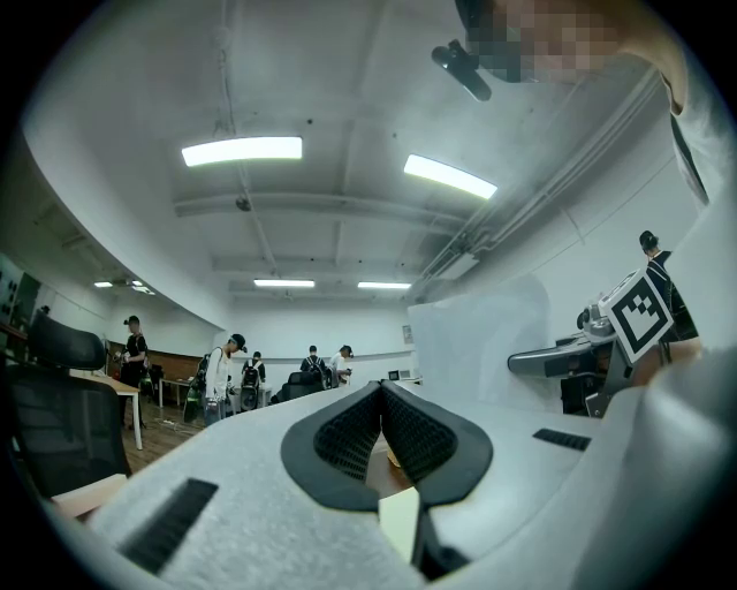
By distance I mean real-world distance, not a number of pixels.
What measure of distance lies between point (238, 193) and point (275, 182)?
24.68 inches

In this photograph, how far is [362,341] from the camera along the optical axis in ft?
15.215

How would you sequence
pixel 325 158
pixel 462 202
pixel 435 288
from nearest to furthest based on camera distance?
pixel 325 158 → pixel 462 202 → pixel 435 288

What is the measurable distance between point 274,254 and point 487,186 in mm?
3820

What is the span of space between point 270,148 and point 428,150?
1984 mm

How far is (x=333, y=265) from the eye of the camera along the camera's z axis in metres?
3.849

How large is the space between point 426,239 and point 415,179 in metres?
1.370

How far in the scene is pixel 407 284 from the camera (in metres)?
3.897

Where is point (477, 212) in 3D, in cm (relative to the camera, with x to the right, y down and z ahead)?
(154.9, -125.3, 221.5)

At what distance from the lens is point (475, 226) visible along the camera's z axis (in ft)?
9.164

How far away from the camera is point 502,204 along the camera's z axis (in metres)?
2.526

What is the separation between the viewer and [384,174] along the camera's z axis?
2.228 m

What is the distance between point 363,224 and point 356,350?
316.8cm

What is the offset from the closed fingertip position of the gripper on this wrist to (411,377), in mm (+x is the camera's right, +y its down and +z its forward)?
(890, 1830, 3681)

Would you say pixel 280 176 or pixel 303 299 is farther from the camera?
pixel 303 299

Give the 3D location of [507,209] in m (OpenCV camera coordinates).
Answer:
(2.506, -1.640, 2.572)

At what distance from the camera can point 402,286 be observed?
3893 millimetres

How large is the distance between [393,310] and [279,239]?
3.580 meters

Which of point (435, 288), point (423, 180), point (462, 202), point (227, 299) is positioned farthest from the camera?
point (435, 288)

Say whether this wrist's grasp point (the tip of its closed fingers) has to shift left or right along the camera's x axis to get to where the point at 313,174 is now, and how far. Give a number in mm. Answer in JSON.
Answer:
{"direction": "left", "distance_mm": 847}

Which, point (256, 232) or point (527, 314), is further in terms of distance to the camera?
point (256, 232)

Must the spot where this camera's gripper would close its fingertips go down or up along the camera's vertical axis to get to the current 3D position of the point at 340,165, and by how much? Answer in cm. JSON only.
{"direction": "up", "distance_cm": 186.5}

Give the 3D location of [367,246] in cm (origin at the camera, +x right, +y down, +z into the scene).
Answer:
(-10.6, -104.6, 349.9)

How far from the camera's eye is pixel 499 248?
9.797ft

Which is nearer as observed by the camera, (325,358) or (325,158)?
(325,158)

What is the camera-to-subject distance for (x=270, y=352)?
3.947m

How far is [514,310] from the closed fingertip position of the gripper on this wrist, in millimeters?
225
